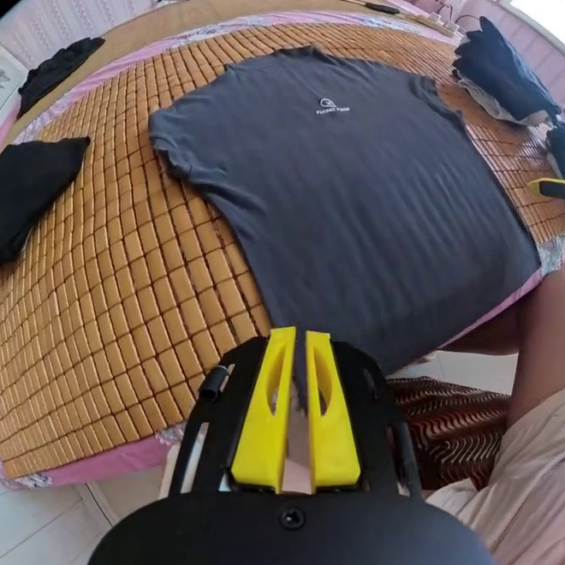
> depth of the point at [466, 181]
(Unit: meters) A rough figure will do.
0.40 m
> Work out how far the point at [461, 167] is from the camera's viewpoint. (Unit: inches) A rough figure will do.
16 in
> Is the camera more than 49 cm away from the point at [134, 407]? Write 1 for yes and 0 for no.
0
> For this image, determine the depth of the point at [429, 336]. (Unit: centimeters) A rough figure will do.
33 cm
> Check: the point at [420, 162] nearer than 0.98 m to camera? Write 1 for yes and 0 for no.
1
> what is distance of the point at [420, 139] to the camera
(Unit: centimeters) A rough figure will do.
42 cm
